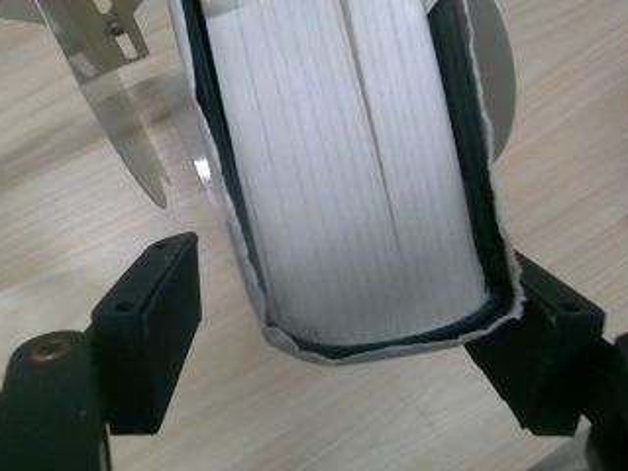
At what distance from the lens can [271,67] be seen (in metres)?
0.070

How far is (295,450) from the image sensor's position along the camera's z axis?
10.45 inches

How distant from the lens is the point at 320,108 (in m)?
0.071

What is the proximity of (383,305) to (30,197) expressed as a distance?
0.253 m

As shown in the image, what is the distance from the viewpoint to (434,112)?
7.4 centimetres

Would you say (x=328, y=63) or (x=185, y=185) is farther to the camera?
(x=185, y=185)

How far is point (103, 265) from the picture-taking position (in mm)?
250

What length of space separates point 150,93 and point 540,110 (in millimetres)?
270

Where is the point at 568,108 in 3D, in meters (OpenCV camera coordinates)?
(0.183, -0.091, 0.320)

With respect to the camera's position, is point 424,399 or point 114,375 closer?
point 114,375

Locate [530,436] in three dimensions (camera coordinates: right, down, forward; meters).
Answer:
(0.146, 0.136, 0.297)

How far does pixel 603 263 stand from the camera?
0.316m

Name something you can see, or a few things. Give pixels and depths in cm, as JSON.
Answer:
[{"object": "book", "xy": [358, 165], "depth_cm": 7.2}]

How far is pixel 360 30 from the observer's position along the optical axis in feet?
0.238

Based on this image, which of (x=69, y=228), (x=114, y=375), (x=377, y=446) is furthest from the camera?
(x=377, y=446)

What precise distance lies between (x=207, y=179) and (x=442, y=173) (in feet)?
0.698

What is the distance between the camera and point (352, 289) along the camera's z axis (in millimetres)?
71
